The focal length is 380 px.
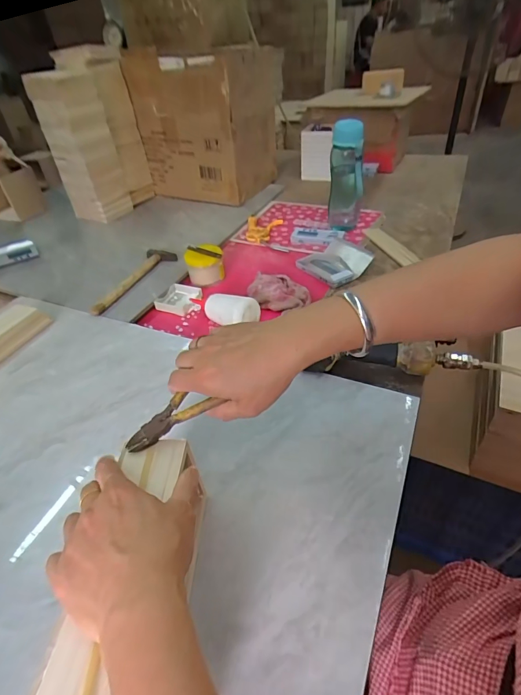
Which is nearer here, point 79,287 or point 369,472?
point 369,472

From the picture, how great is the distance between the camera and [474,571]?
391 mm

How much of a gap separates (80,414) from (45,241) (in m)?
0.66

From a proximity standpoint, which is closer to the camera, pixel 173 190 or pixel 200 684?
pixel 200 684

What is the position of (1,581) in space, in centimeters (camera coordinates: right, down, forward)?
(-25.4, 22.9, 37.2)

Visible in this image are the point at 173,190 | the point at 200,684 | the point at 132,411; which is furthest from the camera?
the point at 173,190

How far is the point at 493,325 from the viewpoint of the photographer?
0.33 meters

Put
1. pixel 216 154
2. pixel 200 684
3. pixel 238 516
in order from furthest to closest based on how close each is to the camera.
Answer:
1. pixel 216 154
2. pixel 238 516
3. pixel 200 684

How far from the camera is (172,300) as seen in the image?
788mm

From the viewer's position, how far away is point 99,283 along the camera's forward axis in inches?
32.47

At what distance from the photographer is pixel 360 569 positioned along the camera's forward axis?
1.189 feet

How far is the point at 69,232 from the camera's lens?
3.400ft

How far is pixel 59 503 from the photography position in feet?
1.40

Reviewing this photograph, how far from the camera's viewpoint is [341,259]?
2.677ft

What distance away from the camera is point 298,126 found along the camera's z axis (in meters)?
2.01

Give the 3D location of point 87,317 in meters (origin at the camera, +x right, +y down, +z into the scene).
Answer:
(-0.330, -0.057, 0.722)

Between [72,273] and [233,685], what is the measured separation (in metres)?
0.82

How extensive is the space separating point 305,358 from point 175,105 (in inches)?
37.62

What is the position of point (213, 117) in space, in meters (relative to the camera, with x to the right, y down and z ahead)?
(-0.119, -0.578, 0.953)

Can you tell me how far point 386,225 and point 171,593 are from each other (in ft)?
3.12

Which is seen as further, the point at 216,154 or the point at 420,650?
the point at 216,154

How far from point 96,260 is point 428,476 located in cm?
87.9

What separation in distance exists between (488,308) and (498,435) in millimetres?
451
